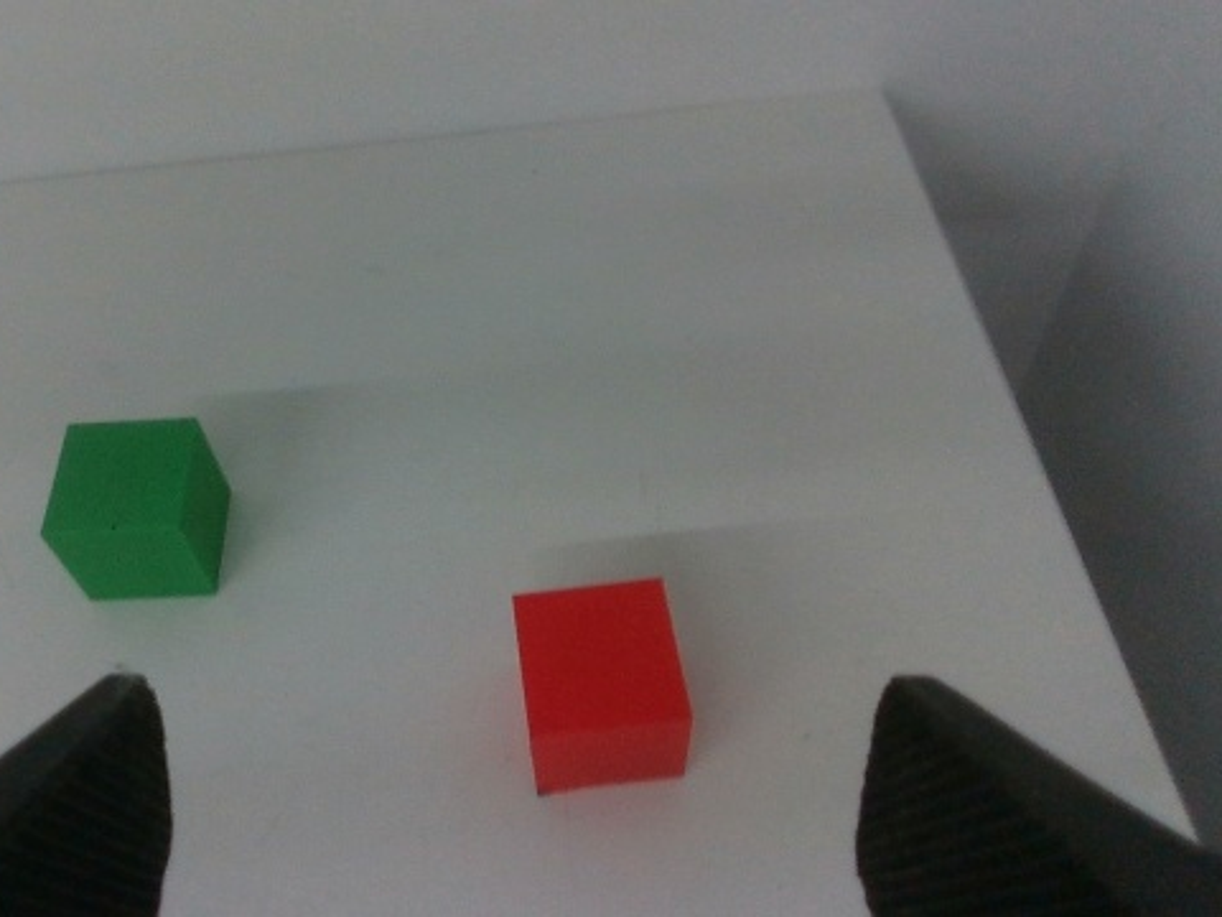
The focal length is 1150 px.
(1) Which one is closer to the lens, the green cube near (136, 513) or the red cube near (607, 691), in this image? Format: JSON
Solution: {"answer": "red cube"}
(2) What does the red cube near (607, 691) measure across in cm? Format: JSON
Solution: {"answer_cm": 4.8}
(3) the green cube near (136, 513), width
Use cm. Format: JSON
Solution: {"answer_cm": 6.9}
